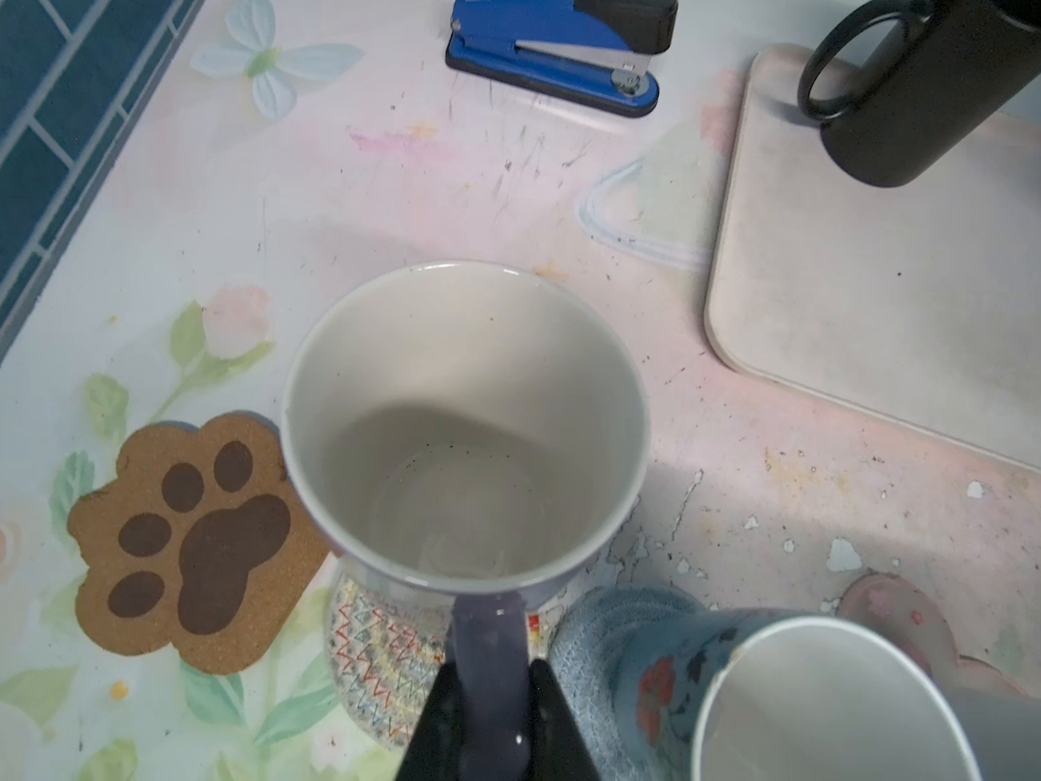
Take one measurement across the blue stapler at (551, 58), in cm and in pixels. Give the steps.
Real size: about 14.1 cm
Edges: (446, 58), (649, 58)
Size in pixels = 649 - 446 = 203 px
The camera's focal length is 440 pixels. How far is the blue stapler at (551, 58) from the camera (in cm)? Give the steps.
Distance from the camera = focal length * real size / size in pixels = 440 * 14.1 / 203 = 30.6 cm
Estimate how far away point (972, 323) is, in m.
0.299
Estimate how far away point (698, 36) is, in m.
0.352
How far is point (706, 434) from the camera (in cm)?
26.2
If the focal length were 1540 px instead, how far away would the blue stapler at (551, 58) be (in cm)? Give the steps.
Distance from the camera = focal length * real size / size in pixels = 1540 * 14.1 / 203 = 107.0 cm
